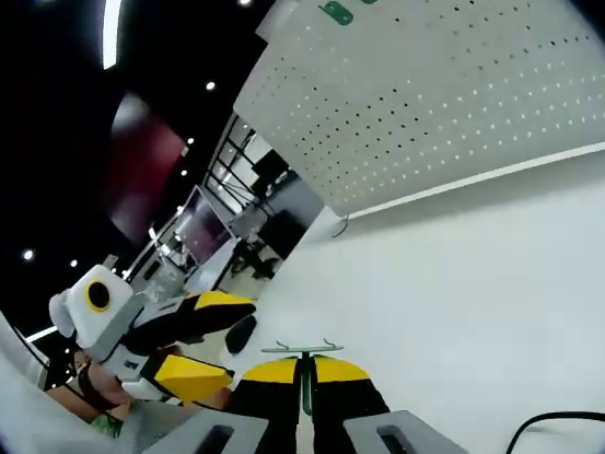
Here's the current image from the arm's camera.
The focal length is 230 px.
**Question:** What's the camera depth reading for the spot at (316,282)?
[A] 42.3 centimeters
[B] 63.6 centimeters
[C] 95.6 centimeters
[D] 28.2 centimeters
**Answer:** A

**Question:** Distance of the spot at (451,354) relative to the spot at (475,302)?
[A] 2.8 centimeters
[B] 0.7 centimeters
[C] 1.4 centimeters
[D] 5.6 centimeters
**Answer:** D

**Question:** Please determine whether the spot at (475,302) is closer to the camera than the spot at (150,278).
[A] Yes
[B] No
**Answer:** A

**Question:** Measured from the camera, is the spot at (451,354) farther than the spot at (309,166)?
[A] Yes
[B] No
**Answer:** B

